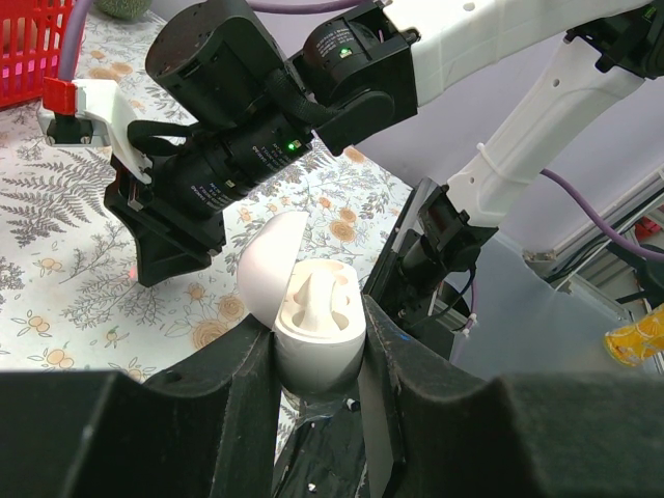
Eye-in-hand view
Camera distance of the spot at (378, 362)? 0.086 meters
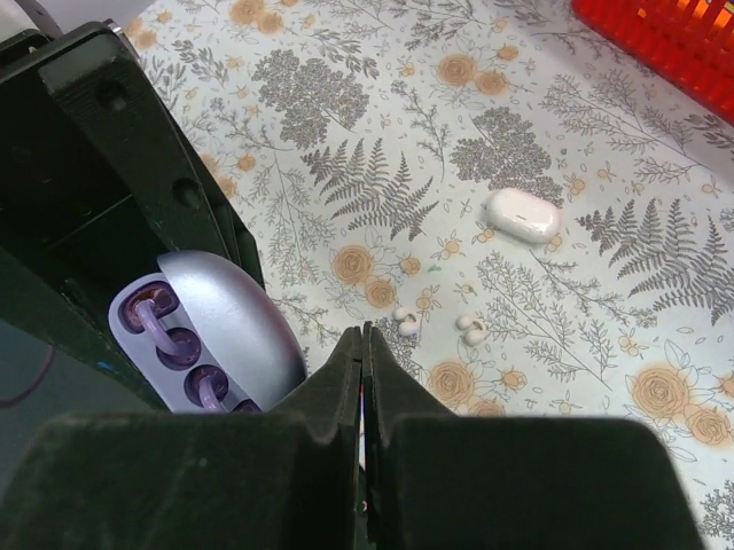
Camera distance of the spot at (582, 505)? 0.030 meters
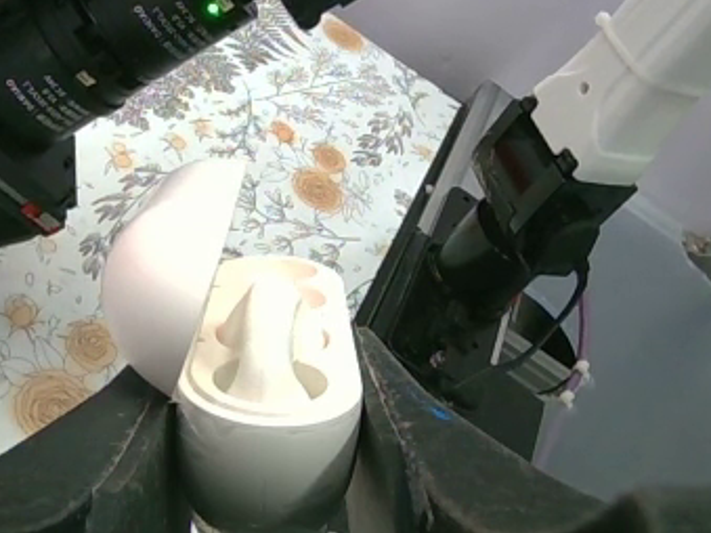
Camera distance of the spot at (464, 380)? 0.525 meters
